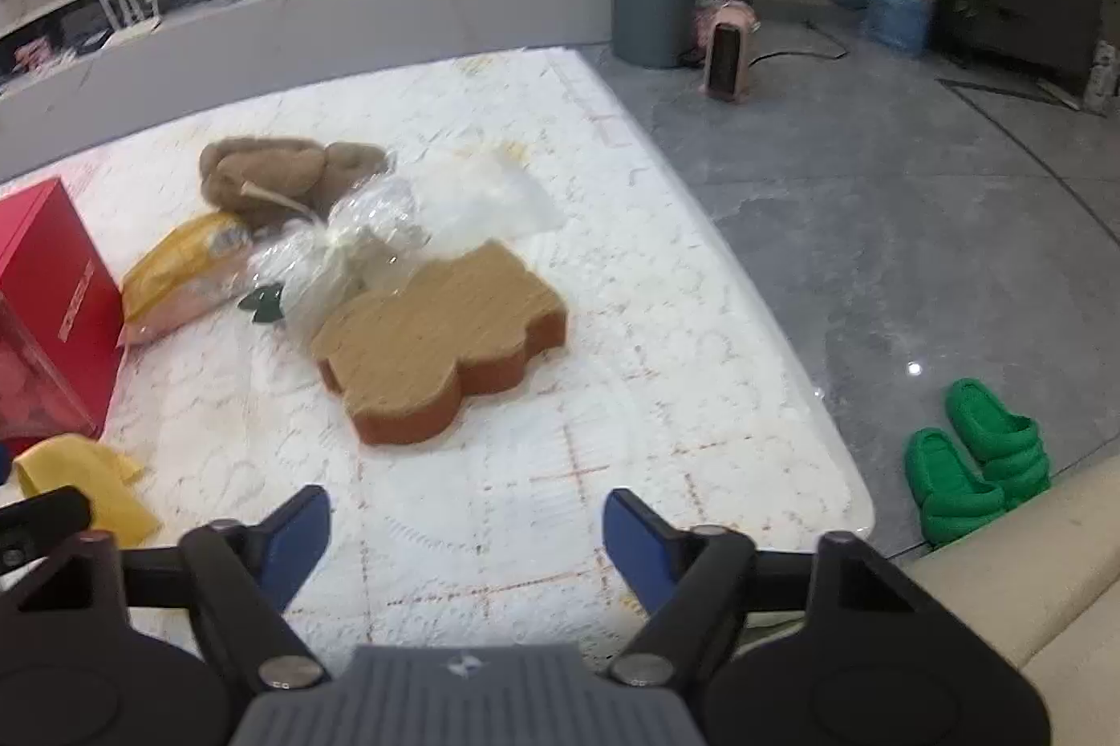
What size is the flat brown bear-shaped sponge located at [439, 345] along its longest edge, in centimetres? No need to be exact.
Approximately 11 cm
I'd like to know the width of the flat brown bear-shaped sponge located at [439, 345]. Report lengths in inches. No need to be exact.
Approximately 3 in
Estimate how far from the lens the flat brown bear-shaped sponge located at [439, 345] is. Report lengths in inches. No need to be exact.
Approximately 11 in
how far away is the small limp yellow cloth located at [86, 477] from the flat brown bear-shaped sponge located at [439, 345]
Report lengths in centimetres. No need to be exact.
Approximately 18 cm
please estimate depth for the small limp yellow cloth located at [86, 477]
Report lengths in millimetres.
Approximately 230 mm
